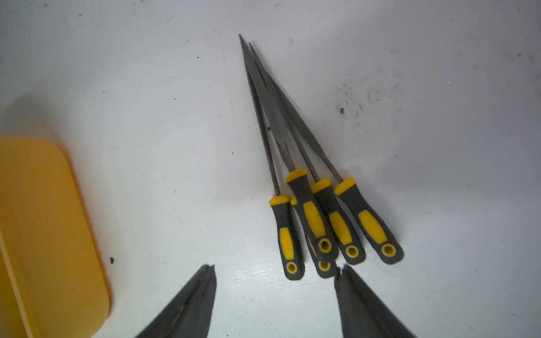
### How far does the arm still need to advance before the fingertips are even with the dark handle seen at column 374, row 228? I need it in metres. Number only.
0.033

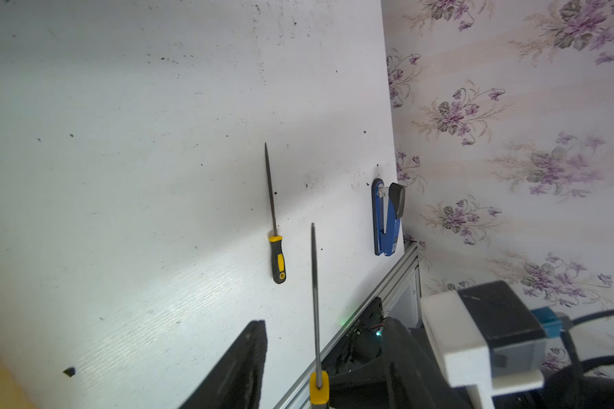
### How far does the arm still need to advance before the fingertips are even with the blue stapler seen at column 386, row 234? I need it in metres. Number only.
0.347

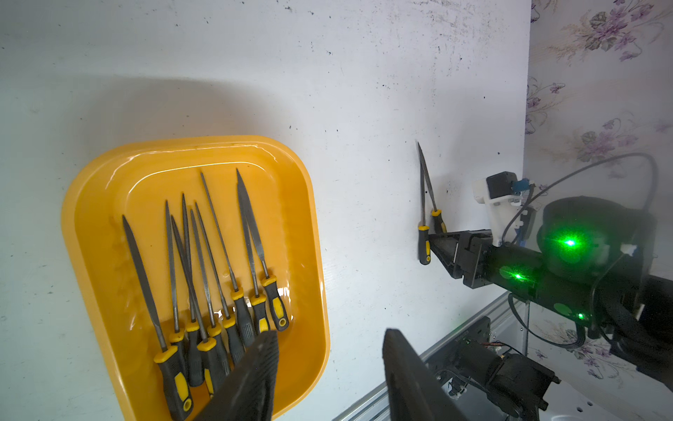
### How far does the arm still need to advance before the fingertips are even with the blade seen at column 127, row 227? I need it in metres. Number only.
0.110

